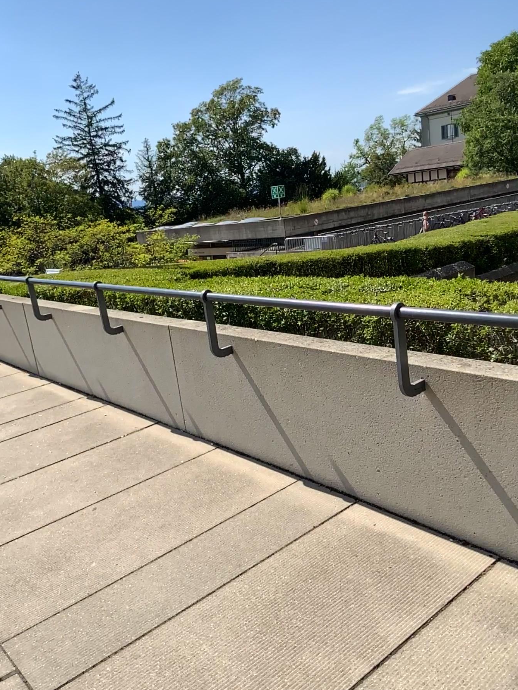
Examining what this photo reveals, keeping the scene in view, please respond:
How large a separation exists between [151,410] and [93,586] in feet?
6.58

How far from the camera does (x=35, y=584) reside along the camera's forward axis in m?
2.70

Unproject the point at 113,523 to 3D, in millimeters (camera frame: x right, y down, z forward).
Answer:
(-741, 910, 3145)

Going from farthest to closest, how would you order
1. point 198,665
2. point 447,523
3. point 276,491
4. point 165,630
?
point 276,491
point 447,523
point 165,630
point 198,665

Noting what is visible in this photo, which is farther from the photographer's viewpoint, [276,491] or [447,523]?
[276,491]

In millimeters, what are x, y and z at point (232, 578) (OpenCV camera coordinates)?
(-110, 978, 2589)

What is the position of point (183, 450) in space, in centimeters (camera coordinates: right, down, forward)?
(-49, 69, 401)

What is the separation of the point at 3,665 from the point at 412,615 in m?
1.50

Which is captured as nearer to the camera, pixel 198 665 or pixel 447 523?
pixel 198 665

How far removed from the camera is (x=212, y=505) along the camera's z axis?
3.22m

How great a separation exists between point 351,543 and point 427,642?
652 millimetres

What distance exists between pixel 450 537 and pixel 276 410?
1156 mm

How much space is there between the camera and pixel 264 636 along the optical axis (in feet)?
7.34

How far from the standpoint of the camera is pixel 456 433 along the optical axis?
258cm

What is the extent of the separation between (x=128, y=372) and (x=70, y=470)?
42.9 inches

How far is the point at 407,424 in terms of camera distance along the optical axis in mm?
2776

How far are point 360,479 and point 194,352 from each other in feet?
4.64

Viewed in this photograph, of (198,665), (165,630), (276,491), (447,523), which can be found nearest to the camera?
(198,665)

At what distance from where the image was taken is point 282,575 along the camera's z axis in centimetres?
257

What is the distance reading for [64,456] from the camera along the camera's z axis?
4025 millimetres

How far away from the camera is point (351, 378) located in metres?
2.98

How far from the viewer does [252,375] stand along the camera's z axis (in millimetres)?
3542
